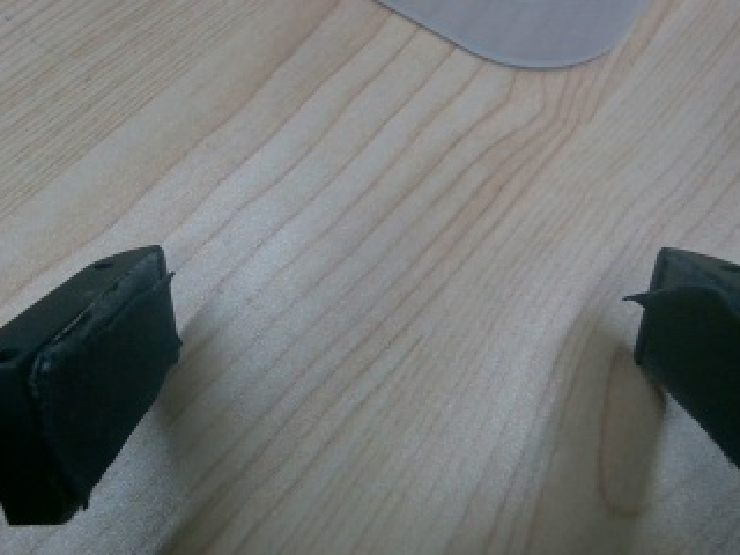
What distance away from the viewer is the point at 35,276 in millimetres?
103

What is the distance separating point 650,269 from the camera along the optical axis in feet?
0.343

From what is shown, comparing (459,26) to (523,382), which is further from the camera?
(459,26)

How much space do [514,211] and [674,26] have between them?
0.248ft

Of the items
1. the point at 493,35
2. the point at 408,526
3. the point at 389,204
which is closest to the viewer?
the point at 408,526

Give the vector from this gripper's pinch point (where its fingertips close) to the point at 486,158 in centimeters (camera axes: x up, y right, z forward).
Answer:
(2.9, 1.7, 0.3)

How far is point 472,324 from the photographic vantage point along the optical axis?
9.9 centimetres

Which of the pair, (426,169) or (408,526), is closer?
(408,526)

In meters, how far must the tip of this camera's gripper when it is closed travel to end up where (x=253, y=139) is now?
0.050

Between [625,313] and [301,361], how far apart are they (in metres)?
0.065

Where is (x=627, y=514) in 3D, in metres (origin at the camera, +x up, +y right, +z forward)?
(-0.041, 0.045, 0.086)

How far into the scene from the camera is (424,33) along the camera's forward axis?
13.1cm

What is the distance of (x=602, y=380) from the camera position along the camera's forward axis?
95 mm

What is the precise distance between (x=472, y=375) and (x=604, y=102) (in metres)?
0.077

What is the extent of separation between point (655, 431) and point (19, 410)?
9.9cm

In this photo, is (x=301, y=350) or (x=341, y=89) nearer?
(x=301, y=350)

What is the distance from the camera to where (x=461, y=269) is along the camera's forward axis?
0.341 feet

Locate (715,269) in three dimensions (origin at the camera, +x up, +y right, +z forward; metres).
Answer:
(0.001, 0.053, 0.076)

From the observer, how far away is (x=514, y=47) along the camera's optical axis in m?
0.129

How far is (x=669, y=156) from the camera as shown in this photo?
0.116 meters

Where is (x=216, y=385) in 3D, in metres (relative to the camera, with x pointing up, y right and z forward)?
(-0.020, -0.029, 0.094)

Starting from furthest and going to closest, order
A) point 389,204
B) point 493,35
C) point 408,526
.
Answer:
point 493,35, point 389,204, point 408,526

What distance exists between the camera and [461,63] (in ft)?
0.415

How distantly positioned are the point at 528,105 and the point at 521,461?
82 mm

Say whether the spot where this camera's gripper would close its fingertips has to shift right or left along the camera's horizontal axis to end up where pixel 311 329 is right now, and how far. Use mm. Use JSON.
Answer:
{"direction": "left", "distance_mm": 21}

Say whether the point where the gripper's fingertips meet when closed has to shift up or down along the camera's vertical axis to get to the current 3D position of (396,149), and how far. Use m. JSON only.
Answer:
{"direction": "up", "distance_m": 0.032}
